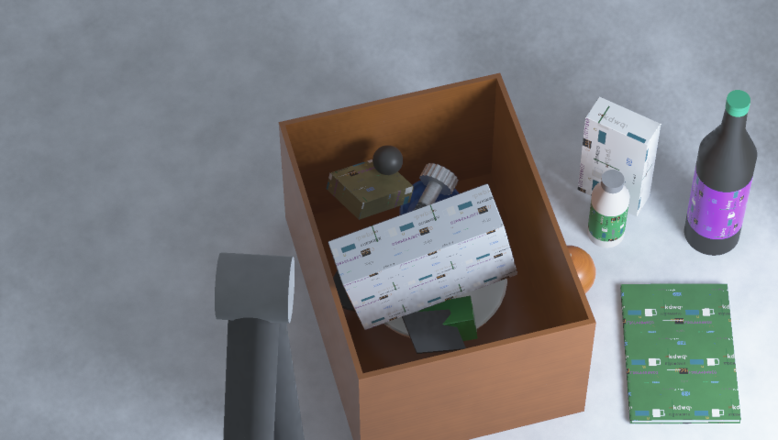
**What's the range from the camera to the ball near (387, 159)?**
I'd say 3.01 meters.

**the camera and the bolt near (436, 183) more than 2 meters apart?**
yes

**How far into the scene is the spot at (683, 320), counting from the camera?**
The camera is 3.06 meters from the spot at (683, 320).

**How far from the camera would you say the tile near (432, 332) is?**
The camera is 2.95 meters from the tile near (432, 332).

